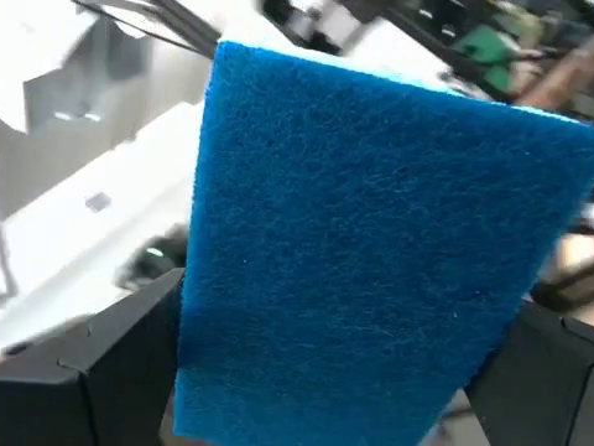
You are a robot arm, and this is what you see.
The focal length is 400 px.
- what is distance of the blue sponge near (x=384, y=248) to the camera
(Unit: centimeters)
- 7.1 cm.
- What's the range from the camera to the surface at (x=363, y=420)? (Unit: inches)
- Depth: 3.5 in.
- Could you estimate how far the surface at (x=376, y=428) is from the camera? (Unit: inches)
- Roughly 3.6 in.
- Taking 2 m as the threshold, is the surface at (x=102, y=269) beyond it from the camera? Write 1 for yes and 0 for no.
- 1
